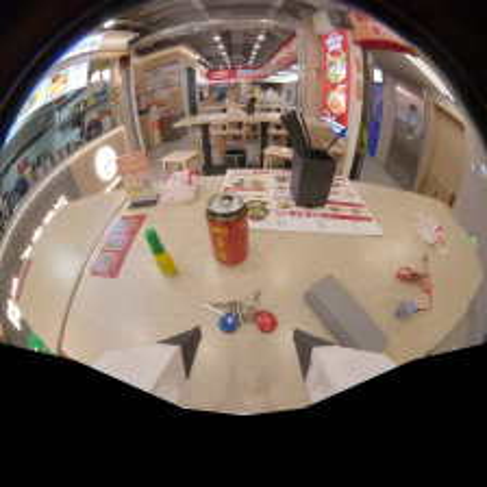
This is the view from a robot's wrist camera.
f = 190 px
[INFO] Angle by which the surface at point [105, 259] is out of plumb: 90 degrees
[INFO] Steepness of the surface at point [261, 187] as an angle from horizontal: 0 degrees
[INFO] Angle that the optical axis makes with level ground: 47 degrees
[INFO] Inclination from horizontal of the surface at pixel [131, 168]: 89 degrees
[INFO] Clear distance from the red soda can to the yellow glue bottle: 6.6 cm
